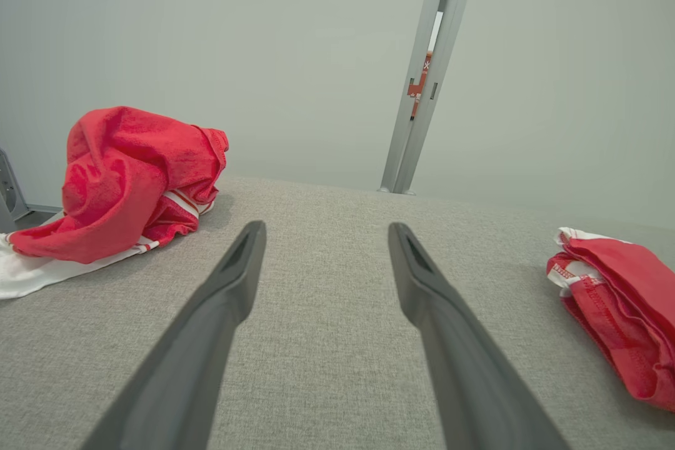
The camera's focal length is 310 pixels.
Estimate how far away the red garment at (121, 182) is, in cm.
26.9
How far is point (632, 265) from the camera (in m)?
0.253
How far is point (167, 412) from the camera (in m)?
0.054
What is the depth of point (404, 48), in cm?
61.7
